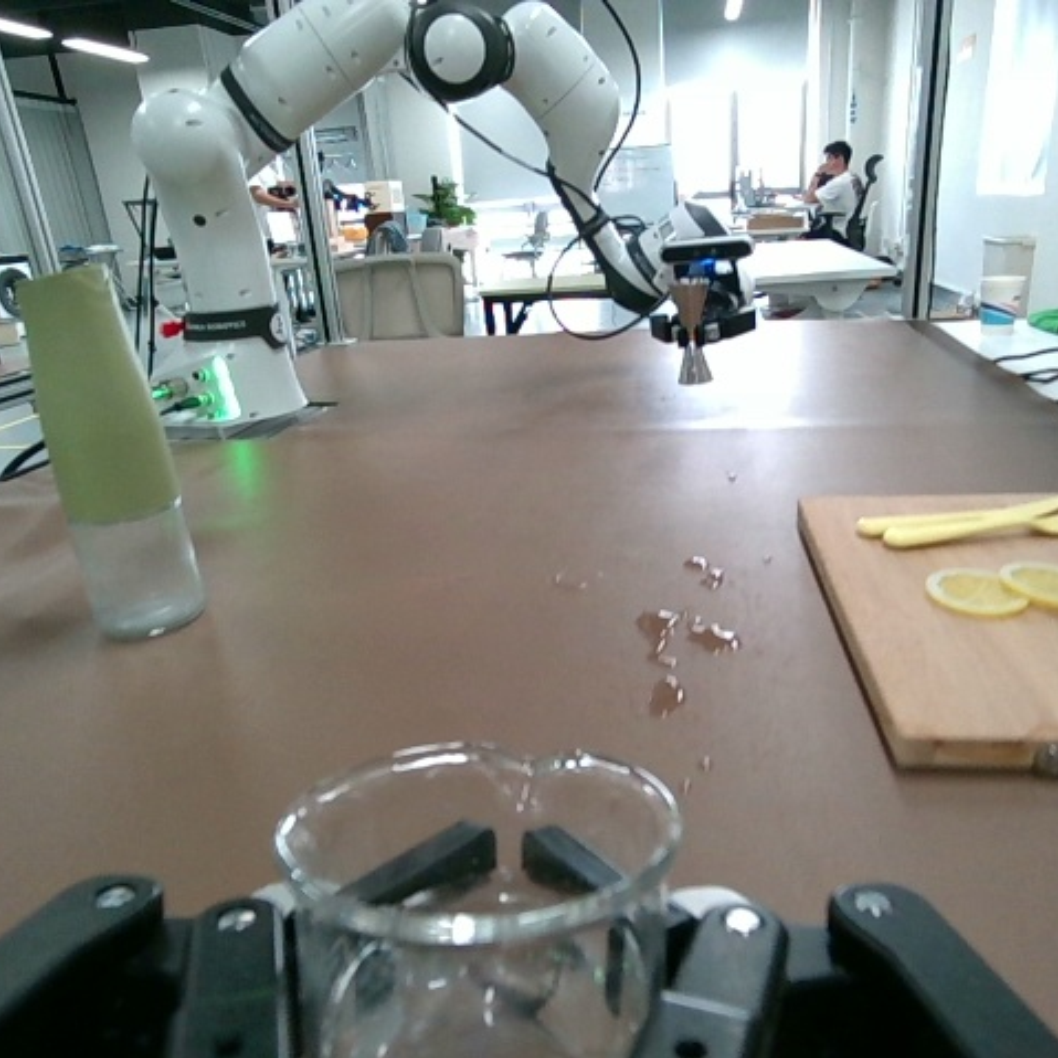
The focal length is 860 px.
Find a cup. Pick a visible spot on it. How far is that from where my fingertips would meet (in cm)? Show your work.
Where the fingertips would meet: pixel (519, 845), depth ≈ 16.4 cm
Cup: pixel (445, 939), depth ≈ 11.0 cm
Ahead = object depth − fingertip depth = 11.0 − 16.4 = -5.4 cm
Right of the fingertips ≈ -0.6 cm
Down from the fingertips ≈ -0.7 cm
Total distance = √(ahead² + right² + down²) = √((-5.4)² + (-0.6)² + (-0.7)²) = 5.5 cm
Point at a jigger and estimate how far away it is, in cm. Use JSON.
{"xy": [690, 292], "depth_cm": 102.7}
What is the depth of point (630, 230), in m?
1.137
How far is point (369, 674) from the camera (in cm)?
50.4
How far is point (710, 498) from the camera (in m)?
0.749
